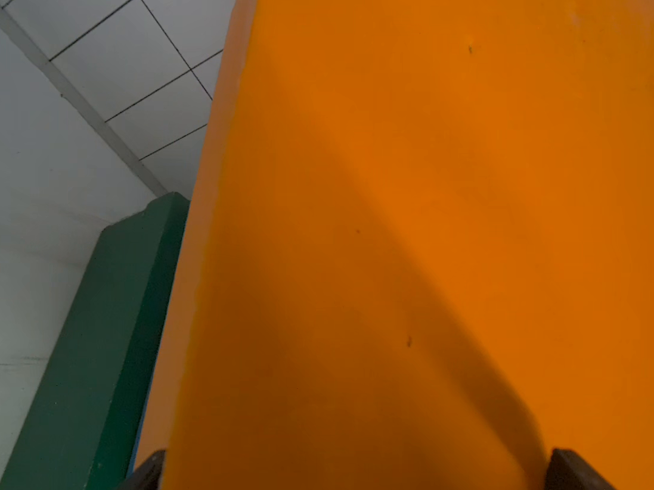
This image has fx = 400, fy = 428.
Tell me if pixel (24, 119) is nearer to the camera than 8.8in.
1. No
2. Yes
1
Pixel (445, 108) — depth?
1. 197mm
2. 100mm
2
